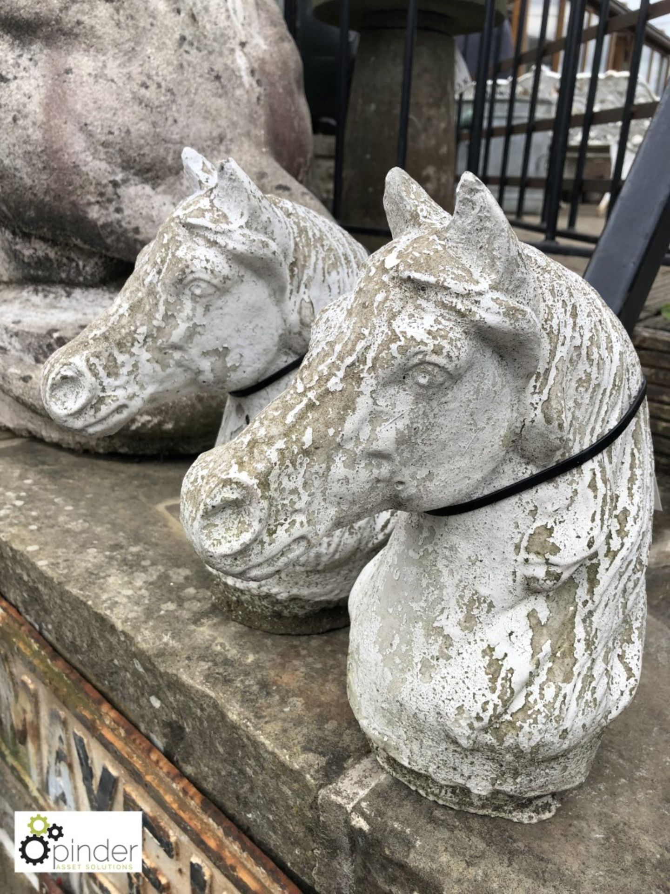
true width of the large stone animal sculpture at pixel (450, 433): 30.1cm
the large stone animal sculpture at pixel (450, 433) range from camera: 75.7cm
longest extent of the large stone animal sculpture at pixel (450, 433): 43.0cm
